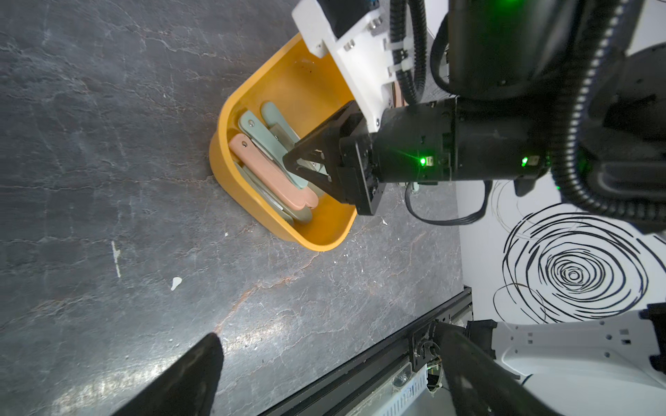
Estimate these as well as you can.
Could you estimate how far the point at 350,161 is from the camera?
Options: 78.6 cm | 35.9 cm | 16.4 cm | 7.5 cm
16.4 cm
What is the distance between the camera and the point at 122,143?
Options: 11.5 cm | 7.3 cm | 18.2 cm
18.2 cm
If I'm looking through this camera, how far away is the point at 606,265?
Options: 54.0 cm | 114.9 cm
54.0 cm
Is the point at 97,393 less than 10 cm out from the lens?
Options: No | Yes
No
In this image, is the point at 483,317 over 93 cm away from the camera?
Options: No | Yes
No
